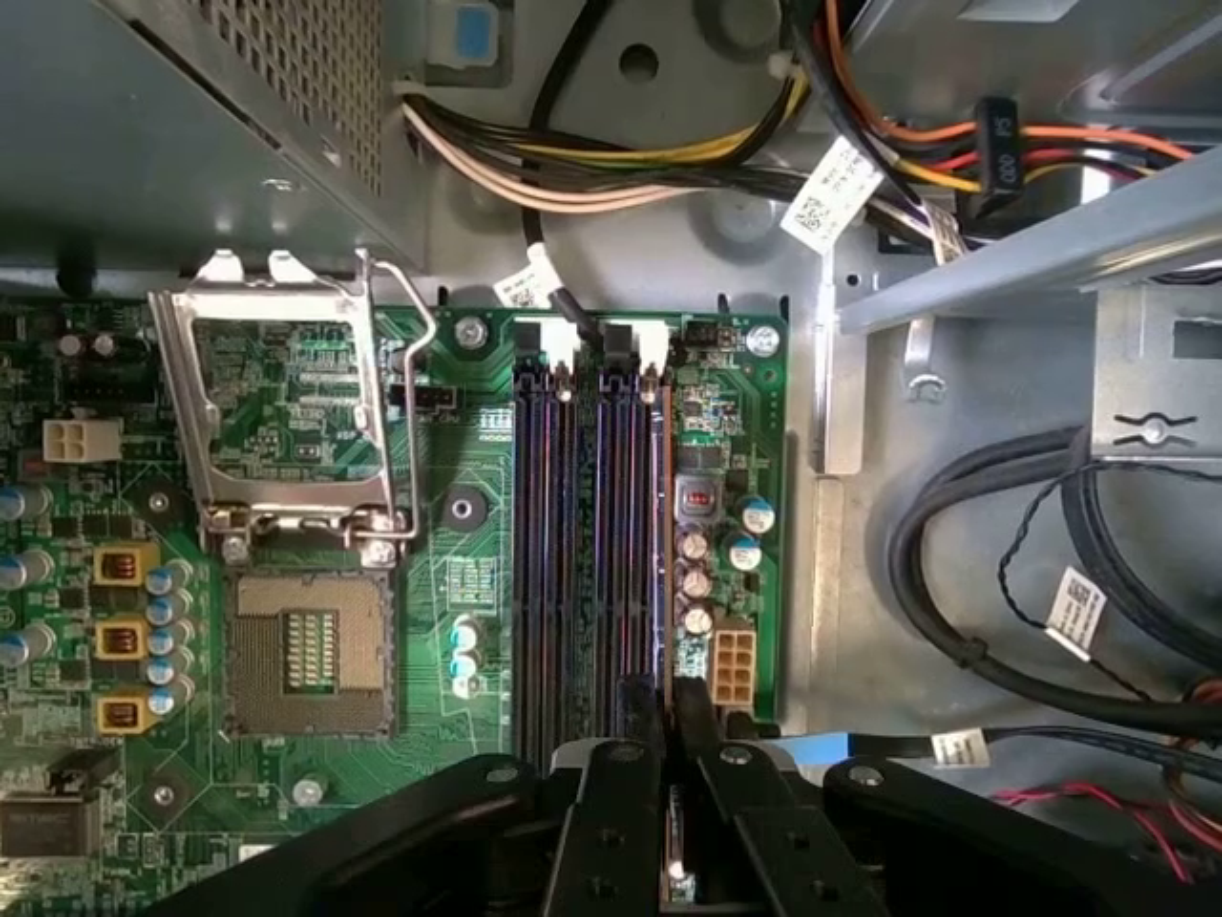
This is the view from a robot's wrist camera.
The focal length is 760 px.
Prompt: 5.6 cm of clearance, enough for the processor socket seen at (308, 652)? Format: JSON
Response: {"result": true}

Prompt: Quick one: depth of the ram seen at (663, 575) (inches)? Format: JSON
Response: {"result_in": 7.1}

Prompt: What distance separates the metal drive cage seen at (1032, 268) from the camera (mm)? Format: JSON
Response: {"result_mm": 108}

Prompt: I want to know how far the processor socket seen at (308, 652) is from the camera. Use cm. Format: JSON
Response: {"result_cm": 18.9}

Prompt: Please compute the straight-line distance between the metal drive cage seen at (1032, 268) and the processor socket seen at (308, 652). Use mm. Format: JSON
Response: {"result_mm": 176}

